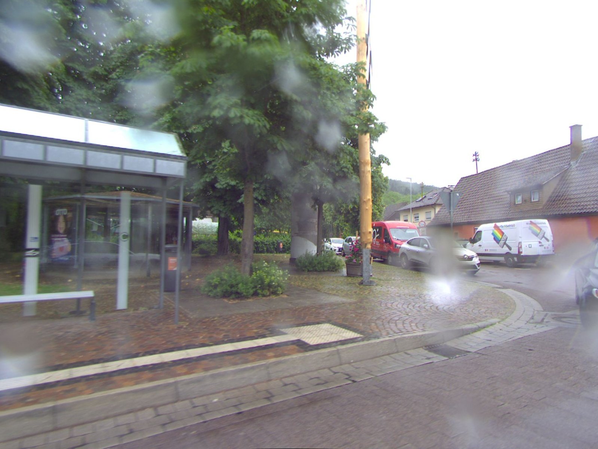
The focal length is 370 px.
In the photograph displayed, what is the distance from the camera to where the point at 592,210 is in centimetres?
2055

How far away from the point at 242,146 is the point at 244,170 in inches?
23.4

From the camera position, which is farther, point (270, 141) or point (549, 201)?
point (549, 201)

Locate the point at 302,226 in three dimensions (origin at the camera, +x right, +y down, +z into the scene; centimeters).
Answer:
(16, 10, 1751)

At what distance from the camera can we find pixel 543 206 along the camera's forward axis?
2381 centimetres

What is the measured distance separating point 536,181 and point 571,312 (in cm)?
2104

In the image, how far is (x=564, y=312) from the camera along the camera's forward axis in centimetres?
719

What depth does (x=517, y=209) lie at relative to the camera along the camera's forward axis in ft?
85.2

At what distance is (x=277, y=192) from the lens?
19.6 m

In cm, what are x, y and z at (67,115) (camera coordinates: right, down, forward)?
(-351, -159, 558)

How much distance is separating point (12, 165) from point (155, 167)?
2.50 meters

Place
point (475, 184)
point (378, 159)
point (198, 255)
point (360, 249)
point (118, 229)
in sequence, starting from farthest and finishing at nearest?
1. point (475, 184)
2. point (198, 255)
3. point (378, 159)
4. point (360, 249)
5. point (118, 229)

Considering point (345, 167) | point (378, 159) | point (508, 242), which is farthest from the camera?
point (508, 242)

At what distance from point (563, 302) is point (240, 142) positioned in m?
8.10

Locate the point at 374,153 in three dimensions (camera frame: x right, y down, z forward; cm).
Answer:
(314, -284, 1542)

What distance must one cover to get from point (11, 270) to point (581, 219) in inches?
1068

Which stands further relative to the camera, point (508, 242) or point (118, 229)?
point (508, 242)

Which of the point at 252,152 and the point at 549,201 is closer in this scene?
the point at 252,152

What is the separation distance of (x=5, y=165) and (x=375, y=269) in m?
12.4

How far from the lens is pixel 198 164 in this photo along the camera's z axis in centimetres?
1872

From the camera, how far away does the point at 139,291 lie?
8590 mm

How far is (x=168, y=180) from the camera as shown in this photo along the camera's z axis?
682cm

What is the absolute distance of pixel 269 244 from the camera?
87.3 feet
